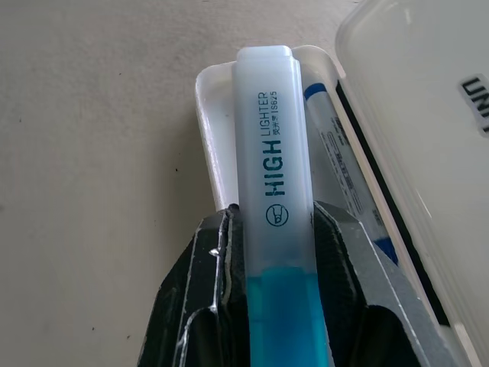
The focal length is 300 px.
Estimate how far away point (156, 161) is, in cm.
18.3
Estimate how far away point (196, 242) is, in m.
0.07
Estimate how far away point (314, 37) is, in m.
0.20
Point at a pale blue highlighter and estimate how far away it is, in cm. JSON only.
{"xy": [287, 329], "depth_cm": 8.3}
